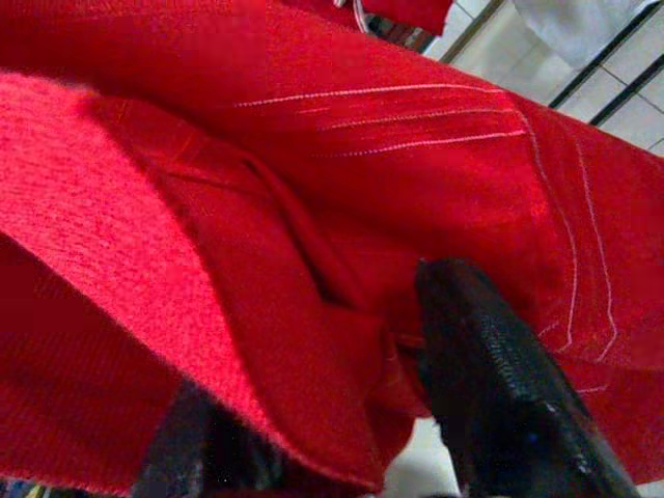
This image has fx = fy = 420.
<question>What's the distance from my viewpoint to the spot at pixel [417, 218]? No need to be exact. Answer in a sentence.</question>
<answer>In camera coordinates, the spot at pixel [417, 218] has a depth of 10 centimeters.</answer>
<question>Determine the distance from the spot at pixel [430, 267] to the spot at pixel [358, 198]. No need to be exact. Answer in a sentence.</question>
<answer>A straight line from the spot at pixel [430, 267] to the spot at pixel [358, 198] would be 2 centimeters long.</answer>
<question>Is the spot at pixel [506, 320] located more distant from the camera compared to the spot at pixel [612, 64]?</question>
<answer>Nope</answer>
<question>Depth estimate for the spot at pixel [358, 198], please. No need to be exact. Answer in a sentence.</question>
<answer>Looking through the camera, the spot at pixel [358, 198] is about 10 centimeters away.</answer>
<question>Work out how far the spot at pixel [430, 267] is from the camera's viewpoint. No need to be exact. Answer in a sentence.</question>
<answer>In camera coordinates, the spot at pixel [430, 267] has a depth of 9 centimeters.</answer>
